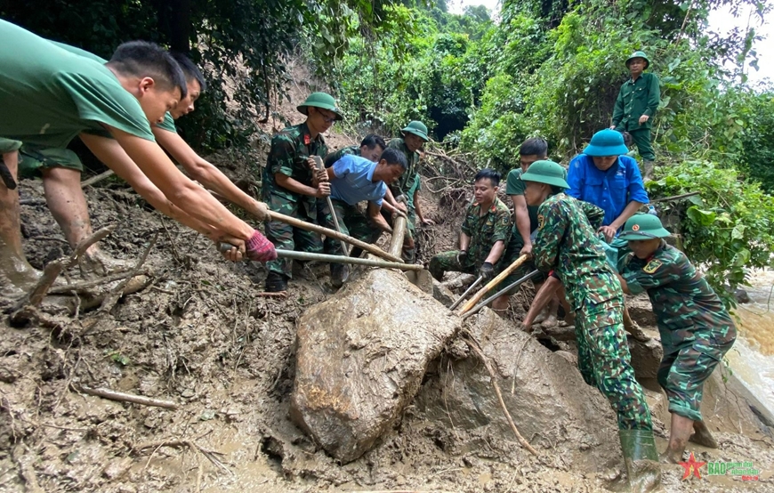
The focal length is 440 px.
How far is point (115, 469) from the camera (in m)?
2.068
